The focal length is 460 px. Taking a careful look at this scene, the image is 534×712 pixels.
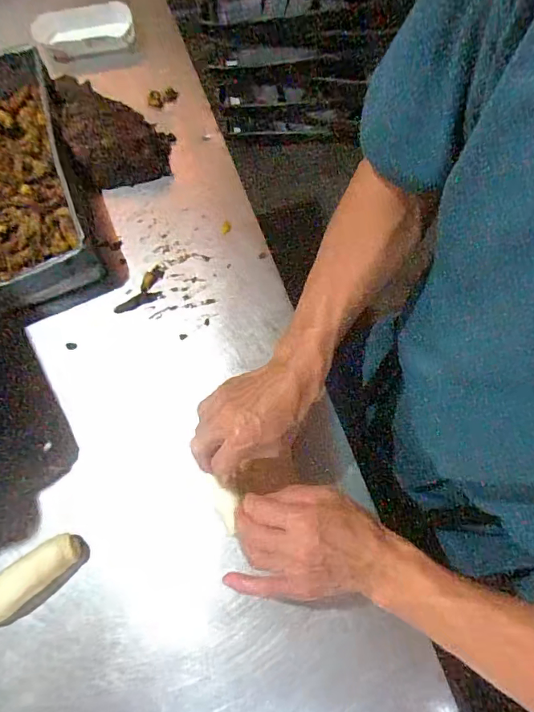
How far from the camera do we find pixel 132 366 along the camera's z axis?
0.543 meters

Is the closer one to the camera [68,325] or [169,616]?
[169,616]

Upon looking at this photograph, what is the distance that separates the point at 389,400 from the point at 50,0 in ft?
2.890

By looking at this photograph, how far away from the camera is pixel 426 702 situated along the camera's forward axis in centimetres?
41.3

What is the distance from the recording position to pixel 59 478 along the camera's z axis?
1.658 feet

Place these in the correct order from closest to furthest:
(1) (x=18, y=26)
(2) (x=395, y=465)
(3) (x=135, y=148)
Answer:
(2) (x=395, y=465)
(3) (x=135, y=148)
(1) (x=18, y=26)

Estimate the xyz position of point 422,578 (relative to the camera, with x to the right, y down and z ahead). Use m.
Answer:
(0.122, 0.174, 0.349)

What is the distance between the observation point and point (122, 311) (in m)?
0.564

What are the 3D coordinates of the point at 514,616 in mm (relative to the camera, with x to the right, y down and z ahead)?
(176, 185, 313)

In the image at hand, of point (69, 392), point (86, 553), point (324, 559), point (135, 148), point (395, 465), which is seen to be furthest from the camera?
point (135, 148)

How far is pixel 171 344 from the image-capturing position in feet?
1.794

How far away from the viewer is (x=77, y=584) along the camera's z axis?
18.51 inches

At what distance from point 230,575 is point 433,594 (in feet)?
0.542

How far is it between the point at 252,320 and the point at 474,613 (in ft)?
1.201

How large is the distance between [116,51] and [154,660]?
82.4 centimetres

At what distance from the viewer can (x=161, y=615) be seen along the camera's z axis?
45.1 centimetres

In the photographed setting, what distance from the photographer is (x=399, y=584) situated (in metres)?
0.351

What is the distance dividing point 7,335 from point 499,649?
0.579 metres

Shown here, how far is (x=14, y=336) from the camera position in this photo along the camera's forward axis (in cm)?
56.1

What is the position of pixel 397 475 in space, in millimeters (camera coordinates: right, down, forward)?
(122, 112, 419)

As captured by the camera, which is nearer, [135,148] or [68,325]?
[68,325]

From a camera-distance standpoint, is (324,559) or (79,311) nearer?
(324,559)

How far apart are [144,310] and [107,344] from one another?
0.060m
